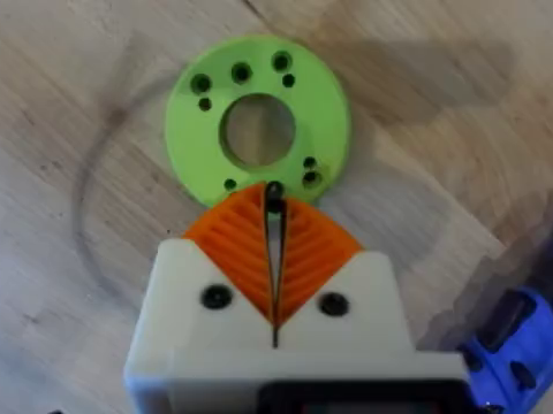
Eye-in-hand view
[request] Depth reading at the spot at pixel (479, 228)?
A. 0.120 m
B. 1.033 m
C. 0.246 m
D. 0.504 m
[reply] C
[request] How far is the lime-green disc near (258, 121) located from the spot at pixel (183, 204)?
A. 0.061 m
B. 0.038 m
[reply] A
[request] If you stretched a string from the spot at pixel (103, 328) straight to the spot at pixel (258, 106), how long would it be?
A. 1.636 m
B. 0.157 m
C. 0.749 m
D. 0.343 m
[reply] B
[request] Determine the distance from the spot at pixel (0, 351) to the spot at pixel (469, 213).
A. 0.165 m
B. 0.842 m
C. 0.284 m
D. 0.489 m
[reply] C
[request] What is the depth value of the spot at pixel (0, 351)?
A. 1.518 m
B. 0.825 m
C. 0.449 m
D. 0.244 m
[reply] D
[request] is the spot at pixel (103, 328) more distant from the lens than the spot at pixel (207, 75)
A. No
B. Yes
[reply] B
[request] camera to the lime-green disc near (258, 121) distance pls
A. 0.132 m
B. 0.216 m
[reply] B
